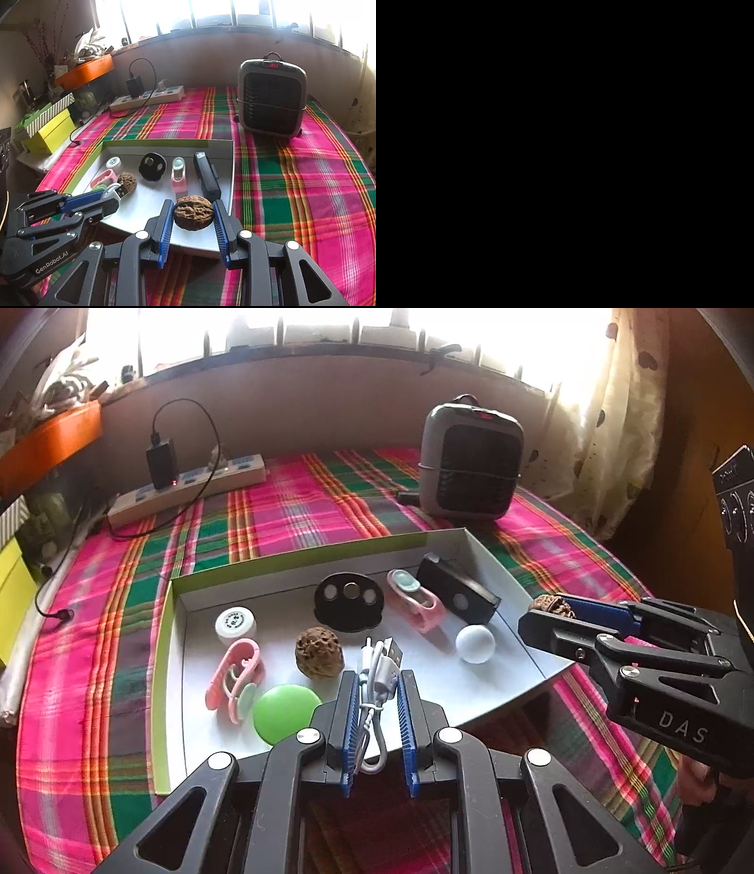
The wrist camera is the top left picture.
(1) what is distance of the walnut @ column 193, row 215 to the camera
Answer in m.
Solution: 0.101 meters
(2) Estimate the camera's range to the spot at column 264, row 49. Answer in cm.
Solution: 40.2 centimeters
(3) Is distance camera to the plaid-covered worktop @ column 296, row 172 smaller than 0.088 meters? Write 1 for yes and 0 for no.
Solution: 0
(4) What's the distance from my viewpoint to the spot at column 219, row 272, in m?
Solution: 0.122 meters
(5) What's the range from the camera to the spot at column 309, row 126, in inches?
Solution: 10.9 inches
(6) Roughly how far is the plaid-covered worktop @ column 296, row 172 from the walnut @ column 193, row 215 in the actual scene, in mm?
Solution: 183 millimeters
